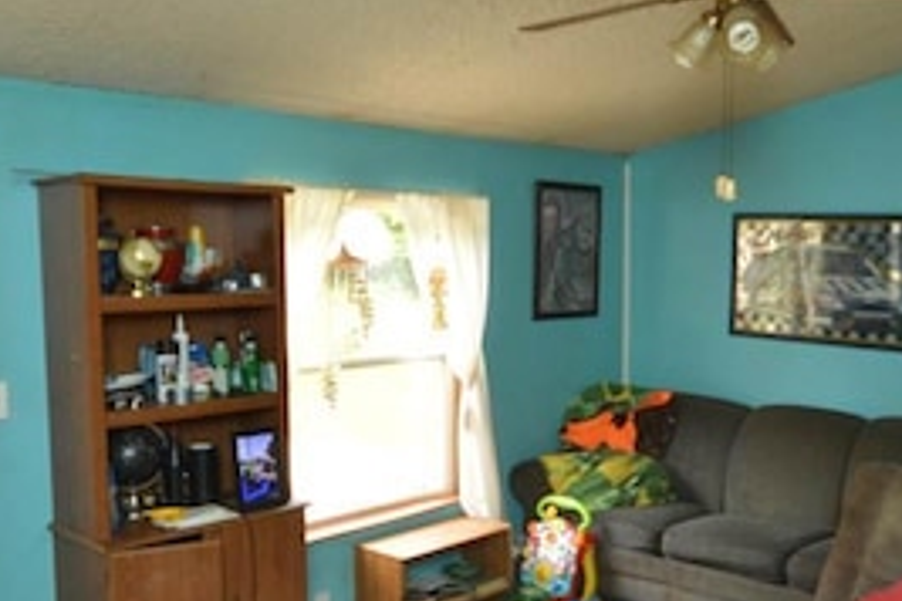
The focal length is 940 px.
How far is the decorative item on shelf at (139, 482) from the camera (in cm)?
318.5
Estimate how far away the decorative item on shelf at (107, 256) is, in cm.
308.4
